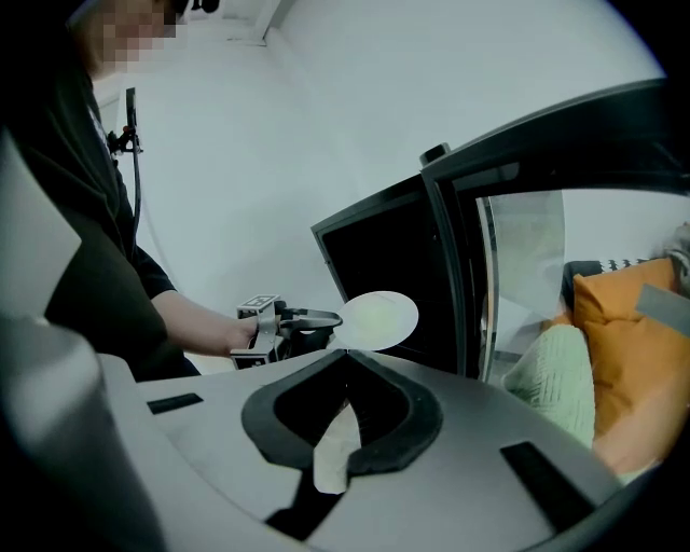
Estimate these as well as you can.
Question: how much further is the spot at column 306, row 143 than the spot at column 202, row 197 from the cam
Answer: Approximately 0.246 m.

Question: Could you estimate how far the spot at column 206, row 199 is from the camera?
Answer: Approximately 0.509 m.

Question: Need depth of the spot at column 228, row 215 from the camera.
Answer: Depth: 0.562 m.

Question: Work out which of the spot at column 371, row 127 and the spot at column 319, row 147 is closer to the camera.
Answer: The nearer one is the spot at column 371, row 127.

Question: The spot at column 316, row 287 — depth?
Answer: Close to 0.766 m.

